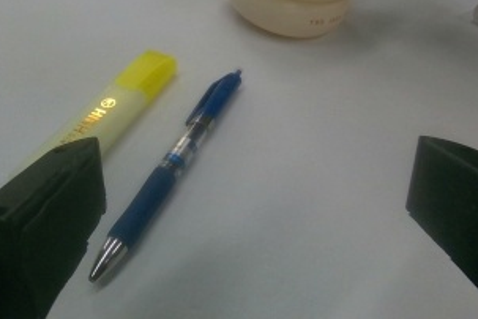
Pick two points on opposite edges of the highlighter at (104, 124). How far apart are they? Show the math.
Physical span ≈ 2.4 cm
Edges: (87, 105), (117, 138)
Span in pixels = √((117 - 87)² + (138 - 105)²) = 45 px
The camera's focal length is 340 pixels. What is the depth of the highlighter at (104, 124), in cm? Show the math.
Distance = focal length × physical span / span in pixels = 340 × 2.4 / 45 = 18.1 cm
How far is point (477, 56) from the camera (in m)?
0.28
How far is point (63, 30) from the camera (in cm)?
25.3
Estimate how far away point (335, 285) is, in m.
0.14
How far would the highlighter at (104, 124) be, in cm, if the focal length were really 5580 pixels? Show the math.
Distance = focal length × physical span / span in pixels = 5580 × 2.4 / 45 = 297.6 cm
